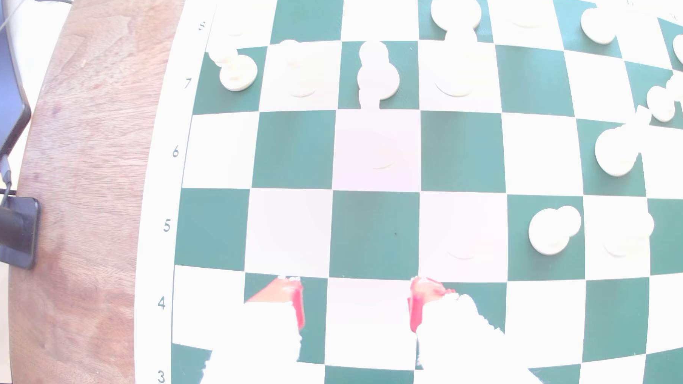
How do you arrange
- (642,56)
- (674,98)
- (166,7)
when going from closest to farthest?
(674,98), (642,56), (166,7)

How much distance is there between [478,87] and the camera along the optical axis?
0.669ft

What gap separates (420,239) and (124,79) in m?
0.191

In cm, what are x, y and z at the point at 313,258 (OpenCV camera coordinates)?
(-1.2, 2.8, 19.6)

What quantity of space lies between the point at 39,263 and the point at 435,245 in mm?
230

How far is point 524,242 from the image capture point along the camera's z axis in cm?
18.4

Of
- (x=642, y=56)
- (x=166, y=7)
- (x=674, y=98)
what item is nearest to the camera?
(x=674, y=98)

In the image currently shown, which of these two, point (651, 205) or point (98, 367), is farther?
point (98, 367)

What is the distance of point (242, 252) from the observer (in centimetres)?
20.1

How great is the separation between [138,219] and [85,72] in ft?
0.390

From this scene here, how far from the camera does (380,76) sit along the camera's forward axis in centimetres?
20.9

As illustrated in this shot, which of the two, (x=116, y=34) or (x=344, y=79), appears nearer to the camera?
(x=344, y=79)

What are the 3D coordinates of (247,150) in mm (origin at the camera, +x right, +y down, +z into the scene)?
(-44, -19, 213)

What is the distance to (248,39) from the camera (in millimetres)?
229

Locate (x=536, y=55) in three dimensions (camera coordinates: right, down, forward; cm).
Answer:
(9.5, -6.8, 20.4)

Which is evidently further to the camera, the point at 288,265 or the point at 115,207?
the point at 115,207

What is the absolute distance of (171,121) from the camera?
224 mm

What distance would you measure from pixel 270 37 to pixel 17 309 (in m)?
0.238

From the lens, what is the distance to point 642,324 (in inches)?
6.47

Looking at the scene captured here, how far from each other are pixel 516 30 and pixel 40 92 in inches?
12.32

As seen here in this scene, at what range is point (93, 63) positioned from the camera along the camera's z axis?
9.82 inches

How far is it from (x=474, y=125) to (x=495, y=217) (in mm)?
43

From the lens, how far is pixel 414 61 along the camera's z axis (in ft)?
0.693
